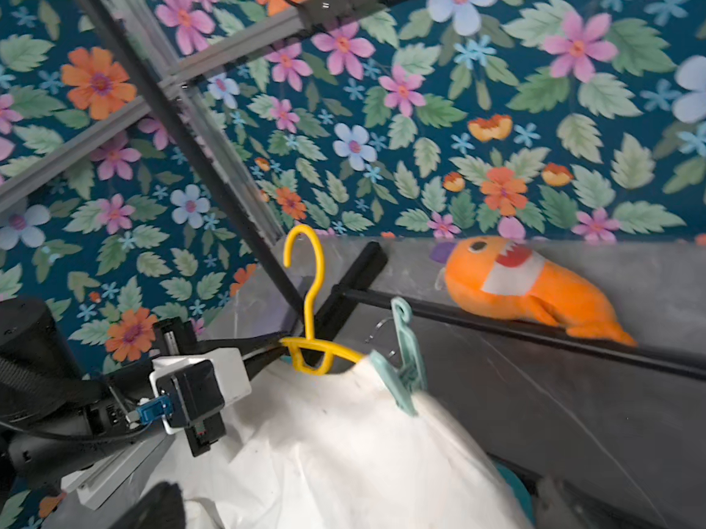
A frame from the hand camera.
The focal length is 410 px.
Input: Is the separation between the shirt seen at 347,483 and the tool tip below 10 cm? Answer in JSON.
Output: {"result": false}
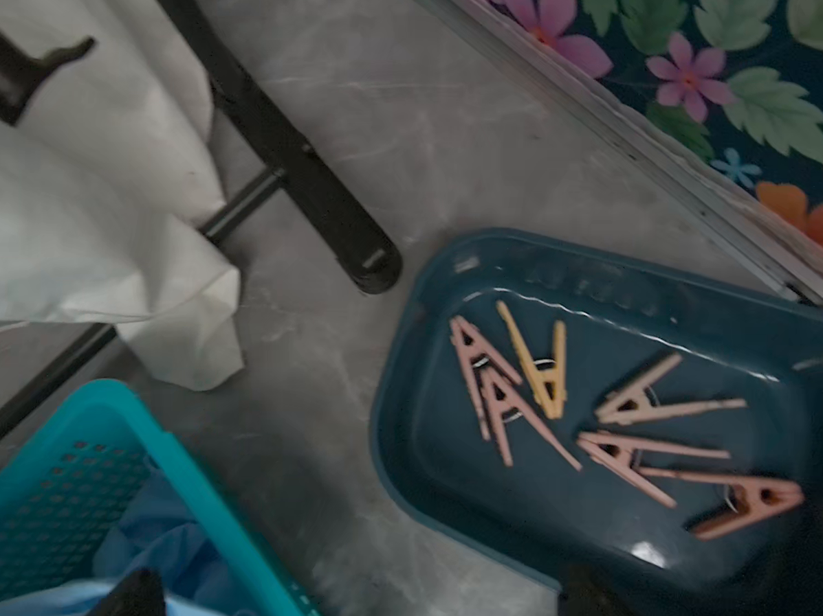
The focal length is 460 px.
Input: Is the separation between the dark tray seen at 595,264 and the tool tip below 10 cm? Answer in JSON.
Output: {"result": false}
